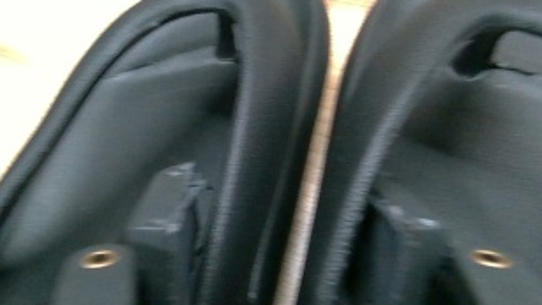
**If you stretched a string from the surface at (170, 141) straight to the surface at (433, 148), how long would it be? A rough figure will do. Write numbers in words.**
ten centimetres

**Depth estimate for the surface at (170, 141), please. A rough figure will do. Write numbers in words.**
sixteen centimetres

**Which of the surface at (311, 300) and the surface at (484, 55) is at the greater distance from the camera?**
the surface at (484, 55)

**Give me the range from the camera to the surface at (94, 254). A rough figure will do. Write numbers in words.**
seven centimetres

**Give the depth of the surface at (433, 148) relative to the camera. A rough figure will do. Write numbers in words.**
fourteen centimetres

**Can you tell how far the surface at (523, 115) is from the camera? A rough figure will do. Write numbers in words.**
fourteen centimetres

**what depth is the surface at (366, 4) at
A rough figure will do. Write numbers in words.**
twenty centimetres

